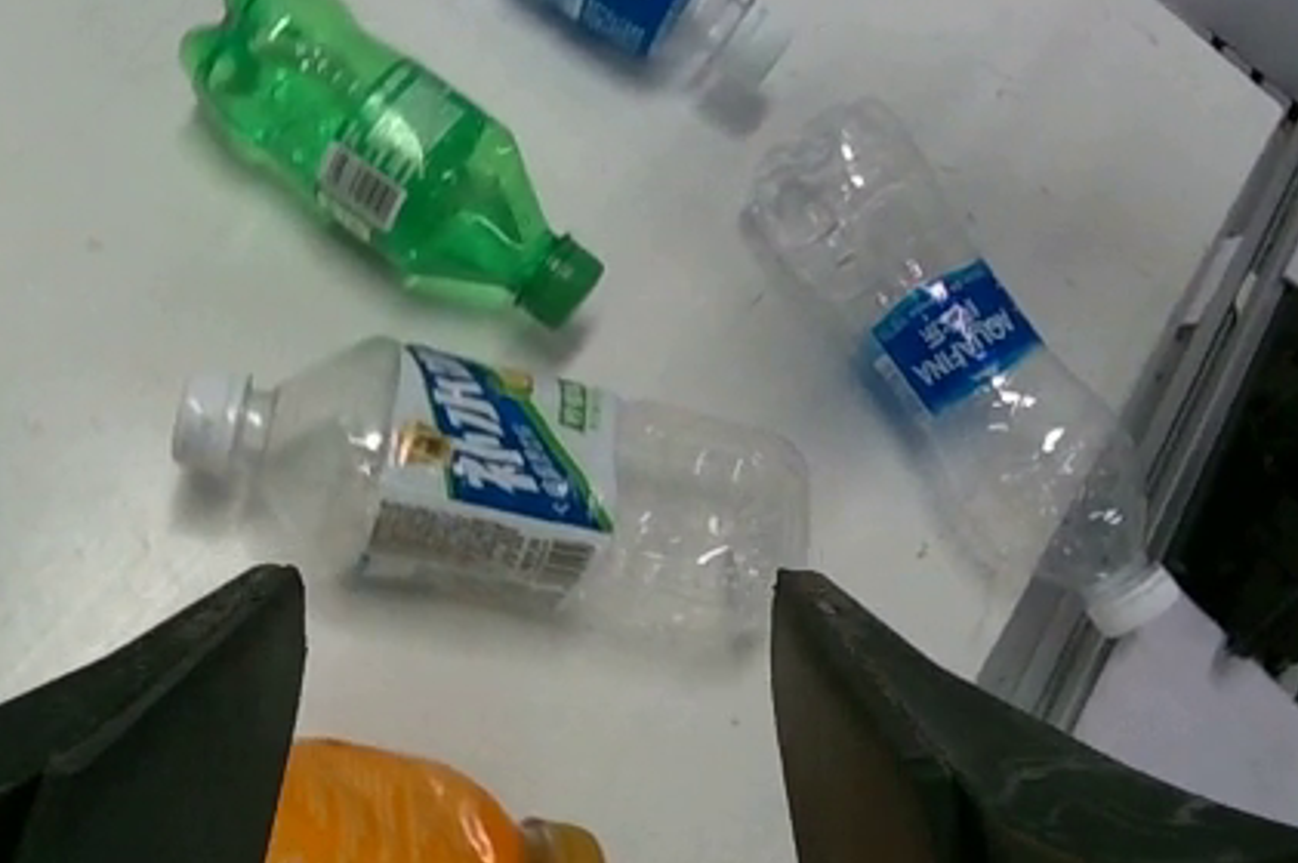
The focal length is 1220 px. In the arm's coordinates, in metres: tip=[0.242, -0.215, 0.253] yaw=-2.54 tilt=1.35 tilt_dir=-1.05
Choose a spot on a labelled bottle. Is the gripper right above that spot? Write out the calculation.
Labelled bottle: at (1034, 466)
Where the gripper would land: (323, 824)
Offset right in the picture ≈ 0.252 m
Offset up in the picture ≈ 0.145 m
Picture right, in the arm's axes = (cos(yaw), sin(yaw)) = (cos(-2.54), sin(-2.54)) = (-0.824, -0.566)
Picture up, in the arm's axes = (-sin(yaw), cos(yaw)) = (0.566, -0.824)
Move = offset right × picture right + offset up × picture up = 0.252 × (-0.824, -0.566) + 0.145 × (0.566, -0.824) = (-0.126, -0.262) m
Target = tip + move = (0.242, -0.215) + (-0.126, -0.262) = (0.116, -0.477) m
Length of the move = √((-0.126)² + (-0.262)²) = 0.291 m
Lined up (within 0.02 m)? 0.291 ≥ 0.02, so no
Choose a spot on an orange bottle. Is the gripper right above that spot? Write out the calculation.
Orange bottle: at (396, 858)
Where the gripper would land: (323, 824)
Offset right in the picture ≈ 0.019 m
Offset up in the picture ≈ -0.007 m
Picture right, in the arm's axes = (cos(yaw), sin(yaw)) = (cos(-2.54), sin(-2.54)) = (-0.824, -0.566)
Picture up, in the arm's axes = (-sin(yaw), cos(yaw)) = (0.566, -0.824)
Move = offset right × picture right + offset up × picture up = 0.019 × (-0.824, -0.566) + (-0.007) × (0.566, -0.824) = (-0.020, -0.005) m
Target = tip + move = (0.242, -0.215) + (-0.020, -0.005) = (0.222, -0.220) m
Length of the move = √((-0.020)² + (-0.005)²) = 0.021 m
Lined up (within 0.02 m)? 0.021 ≥ 0.02, so no
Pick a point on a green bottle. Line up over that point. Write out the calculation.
Green bottle: at (390, 155)
Where the gripper would land: (323, 824)
Offset right in the picture ≈ 0.003 m
Offset up in the picture ≈ 0.213 m
Picture right, in the arm's axes = (cos(yaw), sin(yaw)) = (cos(-2.54), sin(-2.54)) = (-0.824, -0.566)
Picture up, in the arm's axes = (-sin(yaw), cos(yaw)) = (0.566, -0.824)
Move = offset right × picture right + offset up × picture up = 0.003 × (-0.824, -0.566) + 0.213 × (0.566, -0.824) = (0.118, -0.177) m
Target = tip + move = (0.242, -0.215) + (0.118, -0.177) = (0.360, -0.392) m
Length of the move = √(0.118² + (-0.177)²) = 0.213 m
Lined up to begin with (within 0.02 m)? 0.213 ≥ 0.02, so no
